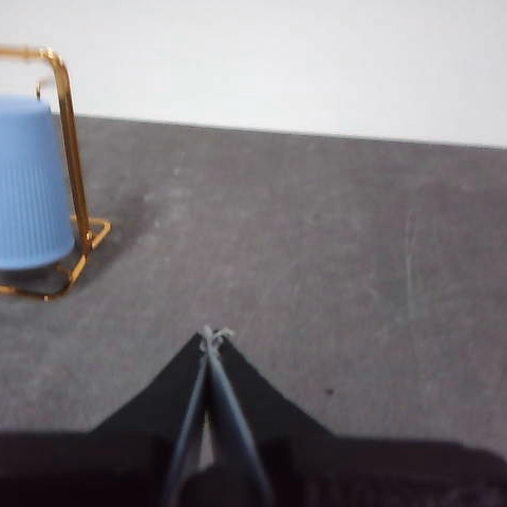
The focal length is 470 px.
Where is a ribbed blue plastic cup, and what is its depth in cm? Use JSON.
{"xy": [11, 184], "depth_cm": 31.4}
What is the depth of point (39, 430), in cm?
27.2
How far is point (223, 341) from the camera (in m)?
0.12
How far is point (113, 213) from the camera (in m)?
0.49
